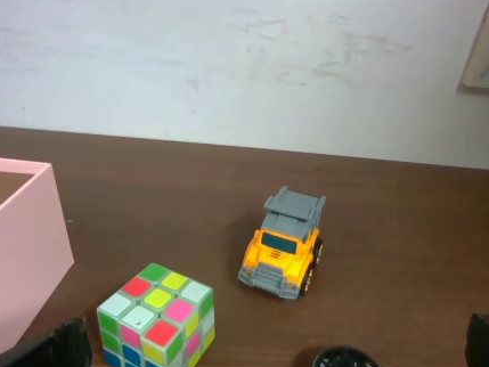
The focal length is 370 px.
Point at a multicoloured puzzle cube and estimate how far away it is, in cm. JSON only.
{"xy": [155, 316], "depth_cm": 23.7}
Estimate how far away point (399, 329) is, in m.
0.323
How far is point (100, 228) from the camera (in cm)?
39.5
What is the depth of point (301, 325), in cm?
31.6
